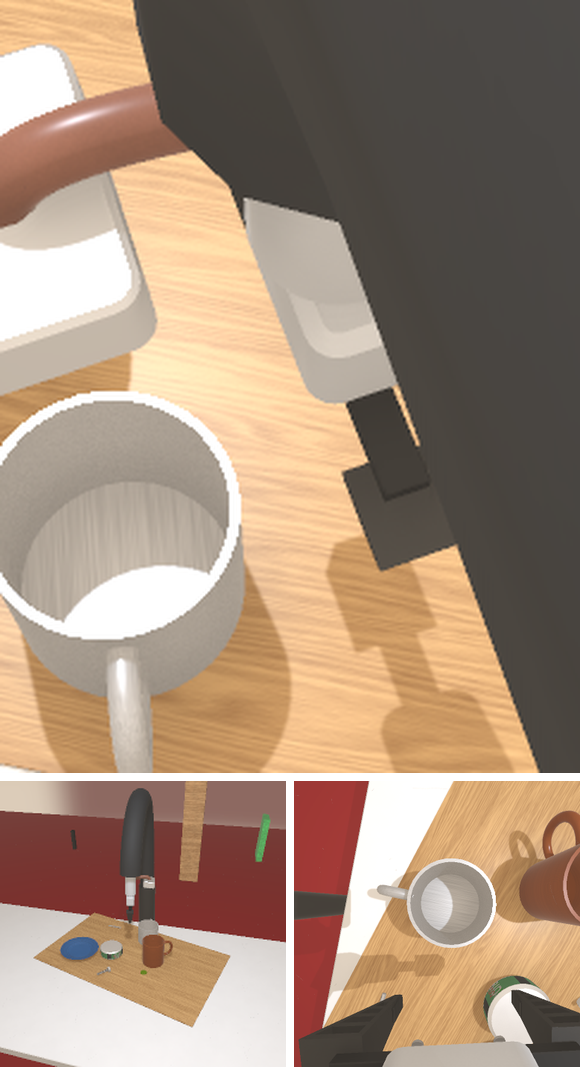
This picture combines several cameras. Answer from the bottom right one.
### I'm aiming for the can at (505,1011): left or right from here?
Right

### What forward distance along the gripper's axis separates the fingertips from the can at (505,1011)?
Roughly 8.2 cm

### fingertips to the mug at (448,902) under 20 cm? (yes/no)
Yes

